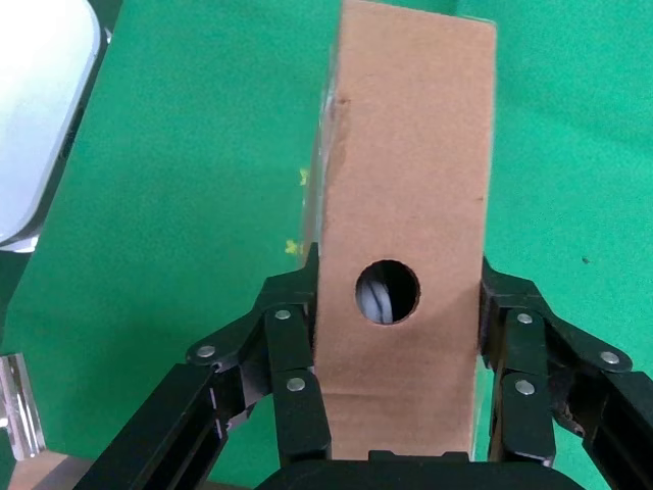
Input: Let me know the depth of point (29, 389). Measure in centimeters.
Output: 36.0
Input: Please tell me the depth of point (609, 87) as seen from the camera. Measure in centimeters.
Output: 38.7
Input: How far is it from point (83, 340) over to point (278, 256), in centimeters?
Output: 16.4
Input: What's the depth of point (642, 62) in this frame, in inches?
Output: 15.3
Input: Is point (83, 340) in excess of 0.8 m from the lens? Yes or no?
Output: No.
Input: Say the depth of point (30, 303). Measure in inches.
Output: 14.4
